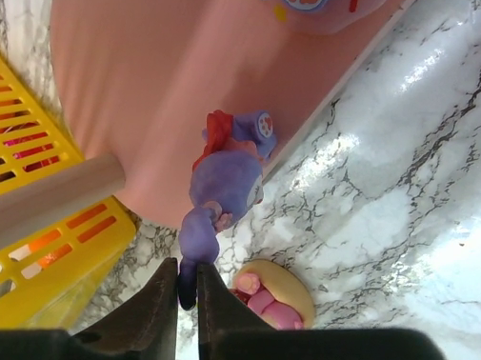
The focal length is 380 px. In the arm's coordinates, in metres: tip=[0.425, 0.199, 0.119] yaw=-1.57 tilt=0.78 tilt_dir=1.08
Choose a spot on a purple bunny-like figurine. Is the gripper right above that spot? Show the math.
Purple bunny-like figurine: at (226, 188)
Where the gripper would land: (308, 183)
Gap right in the image ~ 0.003 m
Gap up in the image ~ 0.029 m
Image right, in the arm's axes = (cos(yaw), sin(yaw)) = (cos(-1.57), sin(-1.57)) = (0.001, -1.000)
Image up, in the arm's axes = (-sin(yaw), cos(yaw)) = (1.000, 0.001)
Move = gap right * image right + gap up * image up = 0.003 * (0.001, -1.000) + 0.029 * (1.000, 0.001) = (0.029, -0.003) m
New position = tip + move = (0.425, 0.199) + (0.029, -0.003) = (0.454, 0.196) m
Length of the move = sqrt(0.029**2 + (-0.003)**2) = 0.029 m
Lined up (within 0.02 m)? 0.029 >= 0.02, so no
